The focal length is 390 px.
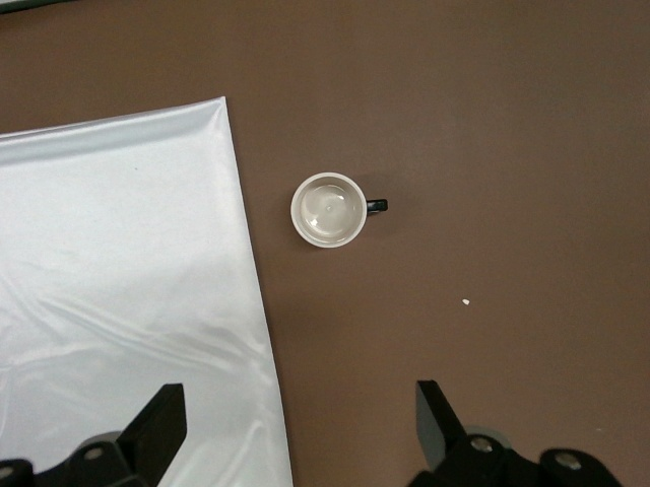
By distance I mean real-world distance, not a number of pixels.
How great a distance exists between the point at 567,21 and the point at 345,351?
22.32 inches

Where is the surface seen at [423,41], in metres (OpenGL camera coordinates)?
(0.134, 0.287, -0.549)

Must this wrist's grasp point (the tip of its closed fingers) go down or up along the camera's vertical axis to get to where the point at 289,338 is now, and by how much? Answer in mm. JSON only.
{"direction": "down", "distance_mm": 82}

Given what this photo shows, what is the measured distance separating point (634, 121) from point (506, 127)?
0.181 m

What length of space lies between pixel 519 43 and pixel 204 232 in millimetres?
525

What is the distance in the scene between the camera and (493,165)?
0.566 metres

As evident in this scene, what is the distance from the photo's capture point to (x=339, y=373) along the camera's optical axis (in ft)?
1.978

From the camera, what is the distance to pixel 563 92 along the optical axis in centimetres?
55.3

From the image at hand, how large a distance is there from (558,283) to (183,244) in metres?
0.562

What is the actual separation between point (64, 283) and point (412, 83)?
0.595 meters

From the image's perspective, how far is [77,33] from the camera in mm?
556

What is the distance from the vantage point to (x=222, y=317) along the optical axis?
59.3 cm

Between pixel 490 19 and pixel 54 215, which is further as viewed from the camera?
pixel 54 215

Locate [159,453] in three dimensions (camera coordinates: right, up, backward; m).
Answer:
(-0.054, -0.068, -0.127)

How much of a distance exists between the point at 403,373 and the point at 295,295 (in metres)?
0.206

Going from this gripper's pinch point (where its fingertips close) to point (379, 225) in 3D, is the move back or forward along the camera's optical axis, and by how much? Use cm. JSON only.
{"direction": "forward", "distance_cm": 41.4}

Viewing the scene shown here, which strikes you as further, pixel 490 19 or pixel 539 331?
pixel 539 331

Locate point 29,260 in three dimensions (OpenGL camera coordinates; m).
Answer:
(-0.449, -0.023, -0.588)

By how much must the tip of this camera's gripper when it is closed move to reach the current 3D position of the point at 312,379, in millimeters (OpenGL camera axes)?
(-13, -148, -441)

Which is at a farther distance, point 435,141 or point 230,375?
point 230,375

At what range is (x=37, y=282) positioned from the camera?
23.28 inches

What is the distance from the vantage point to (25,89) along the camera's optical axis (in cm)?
56.4

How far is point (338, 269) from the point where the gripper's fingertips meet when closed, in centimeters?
42.4

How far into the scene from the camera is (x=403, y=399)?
60.6cm

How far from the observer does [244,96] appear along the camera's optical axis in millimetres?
561
